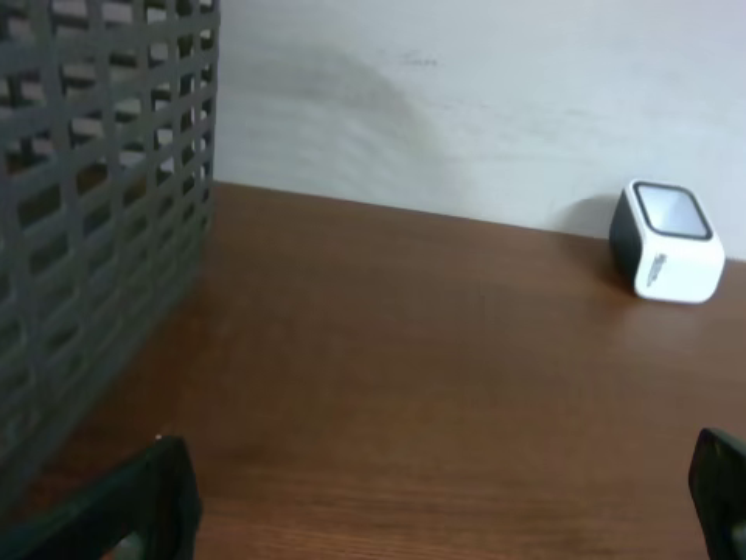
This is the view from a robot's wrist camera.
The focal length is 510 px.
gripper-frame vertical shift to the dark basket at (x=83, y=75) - Up: 6 cm.
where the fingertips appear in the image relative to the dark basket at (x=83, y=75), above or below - Below.
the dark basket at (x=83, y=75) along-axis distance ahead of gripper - 16 cm.
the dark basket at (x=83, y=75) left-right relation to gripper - Left.
